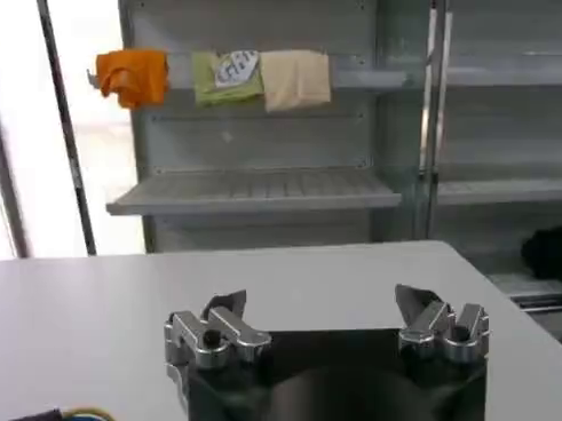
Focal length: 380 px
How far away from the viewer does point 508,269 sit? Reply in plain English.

From the lens, point 508,269 is about 1411 millimetres away.

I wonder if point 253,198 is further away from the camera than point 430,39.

yes

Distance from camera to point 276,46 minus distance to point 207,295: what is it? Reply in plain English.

The camera's distance to point 276,46 is greater than its distance to point 207,295 by 928 millimetres.

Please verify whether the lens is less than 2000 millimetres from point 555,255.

yes

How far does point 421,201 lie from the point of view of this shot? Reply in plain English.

The estimated depth of point 421,201 from the camera is 1070 millimetres.

